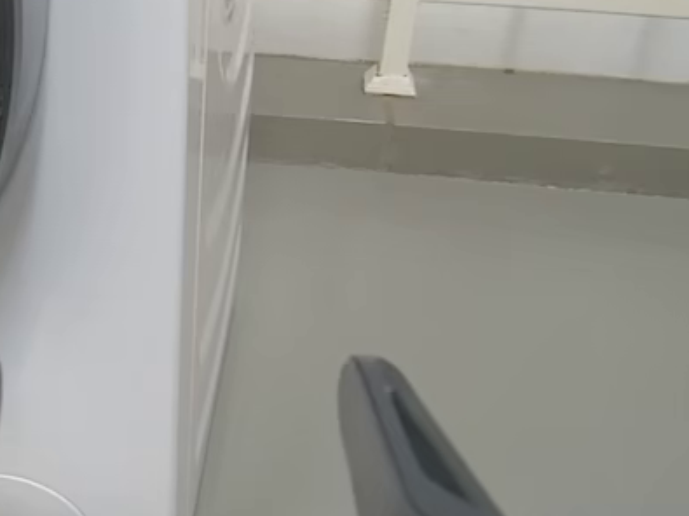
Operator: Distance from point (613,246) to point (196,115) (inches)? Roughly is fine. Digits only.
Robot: 30
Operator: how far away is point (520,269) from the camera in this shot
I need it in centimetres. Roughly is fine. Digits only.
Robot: 100
